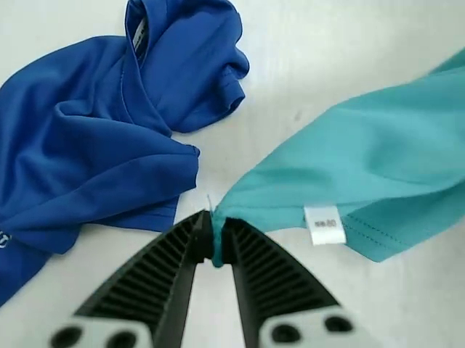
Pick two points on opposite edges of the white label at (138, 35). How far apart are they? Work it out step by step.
Actual span ≈ 1.9 cm
Edges: (133, 46), (146, 20)
Span in the image = sqrt((146 - 133)^2 + (46 - 20)^2) = 29 px
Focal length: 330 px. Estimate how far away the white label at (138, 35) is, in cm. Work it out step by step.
Distance from the camera = focal length * actual span / span in the image = 330 * 1.9 / 29 = 21.6 cm
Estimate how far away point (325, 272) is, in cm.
20.3
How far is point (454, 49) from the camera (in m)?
0.21
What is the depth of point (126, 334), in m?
0.07
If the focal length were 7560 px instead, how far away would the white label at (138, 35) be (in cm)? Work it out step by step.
Distance from the camera = focal length * actual span / span in the image = 7560 * 1.9 / 29 = 495.3 cm
